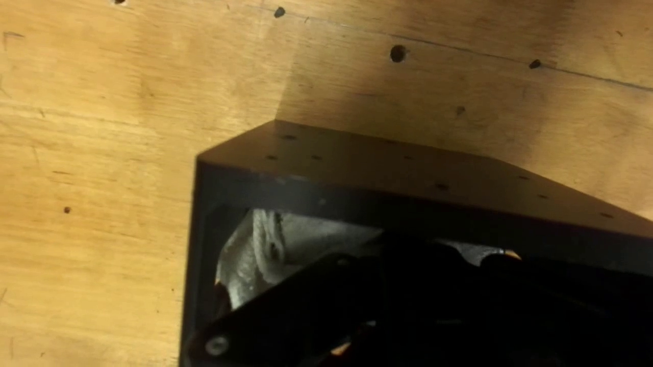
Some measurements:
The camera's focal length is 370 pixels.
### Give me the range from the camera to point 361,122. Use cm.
22.1cm

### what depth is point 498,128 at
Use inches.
8.7in

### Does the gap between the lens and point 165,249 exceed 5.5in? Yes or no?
Yes

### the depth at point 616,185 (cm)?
22.7cm

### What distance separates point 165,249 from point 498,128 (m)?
0.220m

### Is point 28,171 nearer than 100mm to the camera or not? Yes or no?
No

